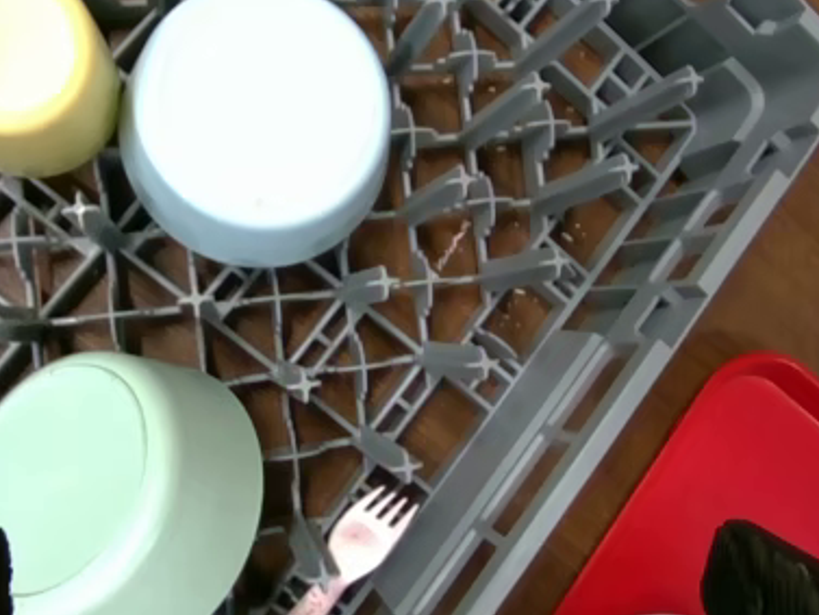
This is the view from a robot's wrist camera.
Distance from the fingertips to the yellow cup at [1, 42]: 8 inches.
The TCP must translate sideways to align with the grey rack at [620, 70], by 6 inches right.
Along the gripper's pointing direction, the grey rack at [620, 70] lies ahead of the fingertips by 13 inches.
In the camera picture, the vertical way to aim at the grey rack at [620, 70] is up.
